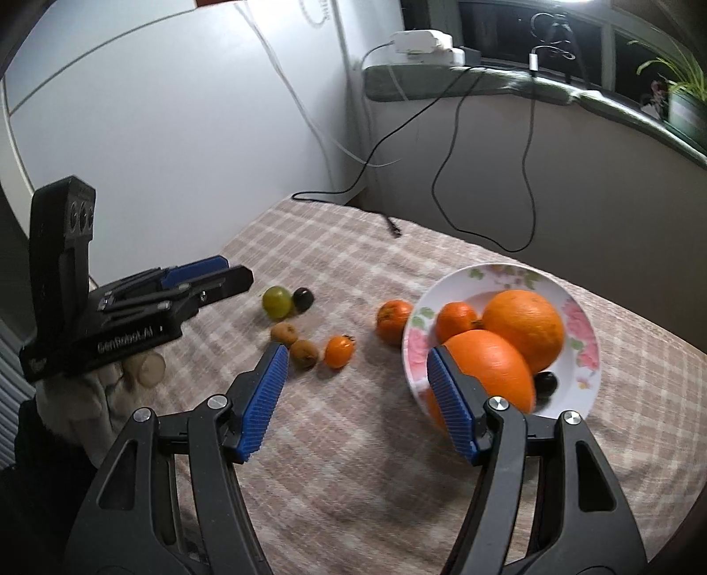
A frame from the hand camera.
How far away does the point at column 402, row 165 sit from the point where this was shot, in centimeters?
58.7

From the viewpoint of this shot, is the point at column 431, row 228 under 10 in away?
No.

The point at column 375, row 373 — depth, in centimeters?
22.8

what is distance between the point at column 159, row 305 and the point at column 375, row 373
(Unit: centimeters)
17.8

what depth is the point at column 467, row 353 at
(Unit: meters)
0.142

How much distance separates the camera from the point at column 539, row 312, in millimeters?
160

